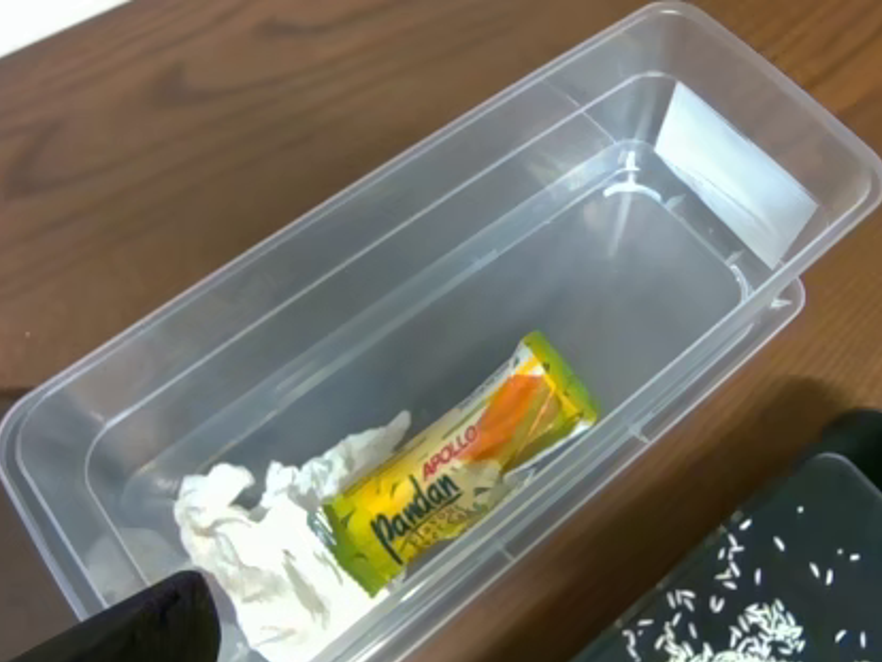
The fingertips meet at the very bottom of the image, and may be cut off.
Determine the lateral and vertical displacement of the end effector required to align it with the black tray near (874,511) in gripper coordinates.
right by 15.4 centimeters / down by 11.9 centimeters
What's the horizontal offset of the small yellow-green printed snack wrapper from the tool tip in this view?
left by 4.9 centimeters
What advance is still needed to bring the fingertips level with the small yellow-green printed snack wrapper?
18.2 centimeters
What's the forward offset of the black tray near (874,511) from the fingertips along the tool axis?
19.8 centimeters
